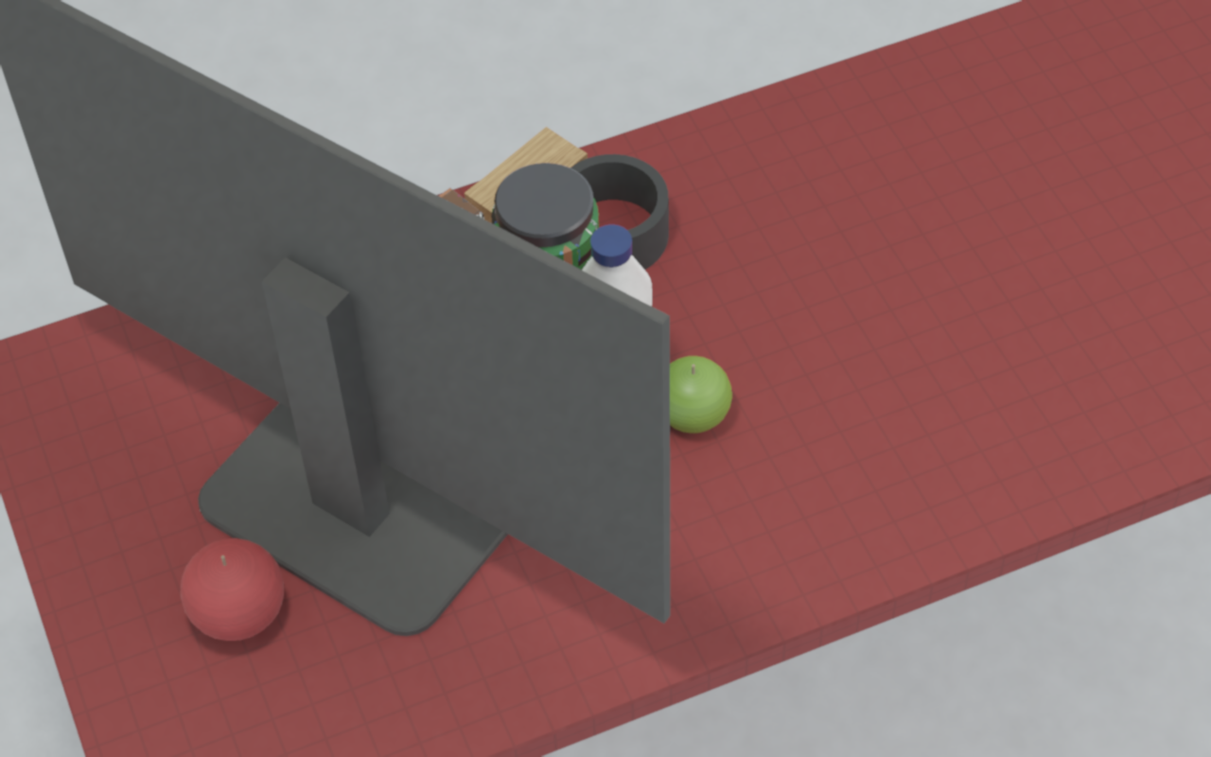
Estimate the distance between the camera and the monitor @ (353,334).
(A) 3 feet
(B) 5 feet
B
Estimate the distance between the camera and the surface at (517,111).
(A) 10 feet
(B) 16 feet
A
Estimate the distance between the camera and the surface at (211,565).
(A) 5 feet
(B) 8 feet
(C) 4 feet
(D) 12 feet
A
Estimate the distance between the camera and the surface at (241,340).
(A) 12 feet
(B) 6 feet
B
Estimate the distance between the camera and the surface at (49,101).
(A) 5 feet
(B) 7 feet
A
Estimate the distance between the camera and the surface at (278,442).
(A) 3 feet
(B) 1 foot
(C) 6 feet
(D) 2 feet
C
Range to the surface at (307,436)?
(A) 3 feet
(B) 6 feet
B
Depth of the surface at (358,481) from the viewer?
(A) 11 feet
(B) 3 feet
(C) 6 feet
C
